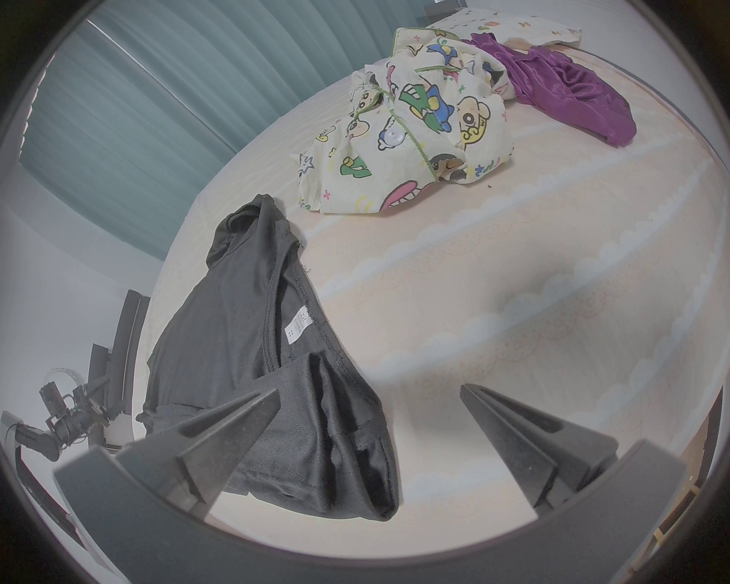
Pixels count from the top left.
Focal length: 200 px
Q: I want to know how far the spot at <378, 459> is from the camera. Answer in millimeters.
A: 94 mm.
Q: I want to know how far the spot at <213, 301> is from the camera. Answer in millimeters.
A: 234 mm.
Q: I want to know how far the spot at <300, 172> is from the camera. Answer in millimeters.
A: 204 mm.
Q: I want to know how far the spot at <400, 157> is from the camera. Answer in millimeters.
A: 124 mm.
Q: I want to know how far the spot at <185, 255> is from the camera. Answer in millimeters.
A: 470 mm.
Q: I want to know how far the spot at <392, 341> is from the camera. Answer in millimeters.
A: 127 mm.
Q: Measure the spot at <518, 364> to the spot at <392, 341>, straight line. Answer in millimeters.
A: 78 mm.
